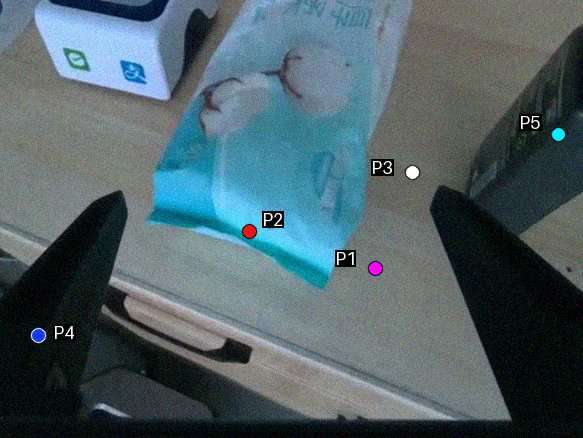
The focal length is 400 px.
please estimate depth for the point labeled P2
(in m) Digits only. 0.192
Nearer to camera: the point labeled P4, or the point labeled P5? point labeled P4
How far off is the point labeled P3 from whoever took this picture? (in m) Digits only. 0.291
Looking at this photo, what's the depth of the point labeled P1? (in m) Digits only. 0.261
